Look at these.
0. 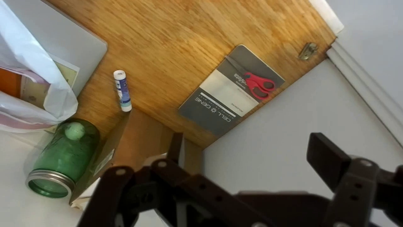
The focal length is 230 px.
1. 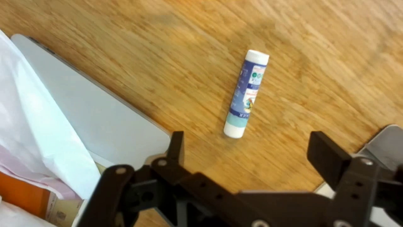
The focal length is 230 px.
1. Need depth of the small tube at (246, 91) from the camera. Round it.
0.25 m or so.
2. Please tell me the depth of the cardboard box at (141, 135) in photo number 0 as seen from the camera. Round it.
Roughly 0.49 m from the viewpoint.
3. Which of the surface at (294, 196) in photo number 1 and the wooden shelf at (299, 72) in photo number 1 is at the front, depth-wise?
The surface at (294, 196) in photo number 1 sits closer.
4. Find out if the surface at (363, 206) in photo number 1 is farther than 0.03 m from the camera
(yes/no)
yes
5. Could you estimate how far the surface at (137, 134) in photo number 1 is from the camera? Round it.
Roughly 0.29 m from the viewpoint.
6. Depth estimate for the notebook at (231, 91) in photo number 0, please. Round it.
Roughly 0.50 m.
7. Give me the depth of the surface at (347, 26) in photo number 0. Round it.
Close to 0.41 m.
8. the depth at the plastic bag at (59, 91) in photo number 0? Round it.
I'd say 0.45 m.
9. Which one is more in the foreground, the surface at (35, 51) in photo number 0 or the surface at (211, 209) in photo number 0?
Closer: the surface at (211, 209) in photo number 0
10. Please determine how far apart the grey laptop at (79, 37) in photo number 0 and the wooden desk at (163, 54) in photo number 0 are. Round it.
That's roughly 0.15 m.
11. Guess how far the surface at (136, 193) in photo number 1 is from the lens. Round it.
0.11 m, roughly.
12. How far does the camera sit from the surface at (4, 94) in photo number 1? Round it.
It's roughly 0.28 m from the lens.
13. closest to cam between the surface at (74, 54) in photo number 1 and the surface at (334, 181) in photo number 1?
The surface at (334, 181) in photo number 1, I think.
